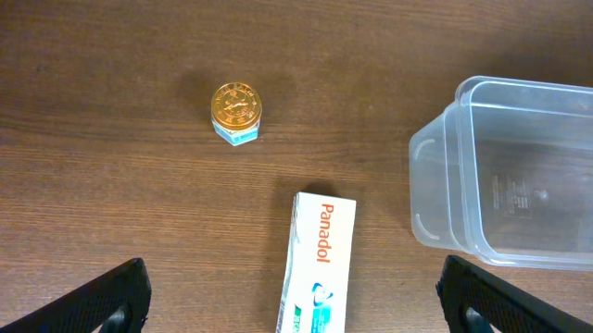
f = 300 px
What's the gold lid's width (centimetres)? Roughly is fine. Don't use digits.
Four centimetres.

